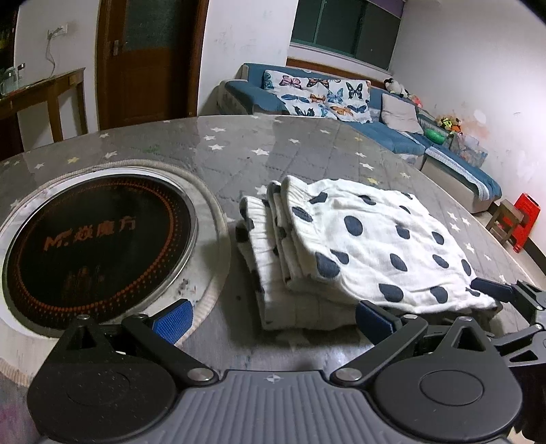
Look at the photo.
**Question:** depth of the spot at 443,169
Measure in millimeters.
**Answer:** 2077

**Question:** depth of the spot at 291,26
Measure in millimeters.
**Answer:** 1649

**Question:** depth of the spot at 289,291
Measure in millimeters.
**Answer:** 158

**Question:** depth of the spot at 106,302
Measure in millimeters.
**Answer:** 158

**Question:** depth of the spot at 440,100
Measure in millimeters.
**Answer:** 2410

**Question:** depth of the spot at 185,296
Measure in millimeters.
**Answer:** 178

